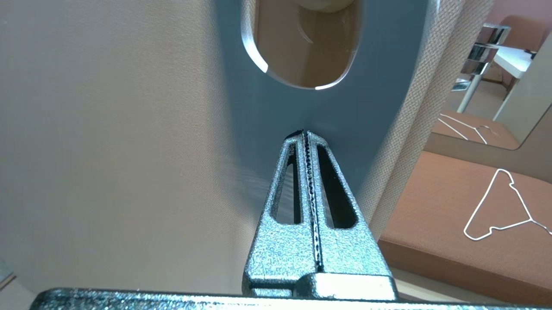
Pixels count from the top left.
Query: Give me the depth of the point at column 498, row 264. (Unit: inches) Answer in a sentence.
Result: Looking through the camera, the point at column 498, row 264 is about 23.6 inches away.
Query: i need the depth for the point at column 136, row 91
(Unit: inches) Answer in a sentence.
Result: Seen from the camera, the point at column 136, row 91 lies at a depth of 8.3 inches.
Query: Find the depth of the point at column 46, row 98. (Unit: inches) Answer in a sentence.
Result: The point at column 46, row 98 has a depth from the camera of 10.3 inches.
Query: Work out which of the point at column 452, row 156 and the point at column 481, row 208 is closer to the camera. Answer in a sentence.
Result: Of the point at column 452, row 156 and the point at column 481, row 208, the shallower in depth is the point at column 481, row 208.
